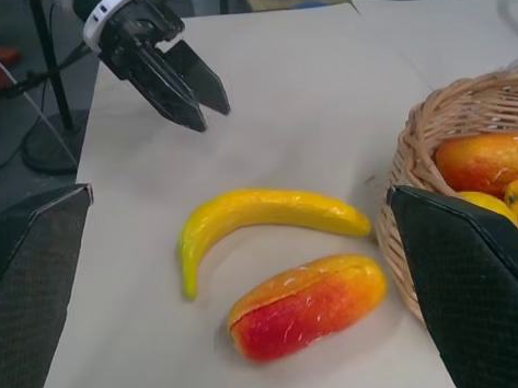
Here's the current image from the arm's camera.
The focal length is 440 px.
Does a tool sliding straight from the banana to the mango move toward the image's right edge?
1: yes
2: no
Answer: 1: yes
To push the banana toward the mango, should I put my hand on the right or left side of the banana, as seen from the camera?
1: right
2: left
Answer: 2: left
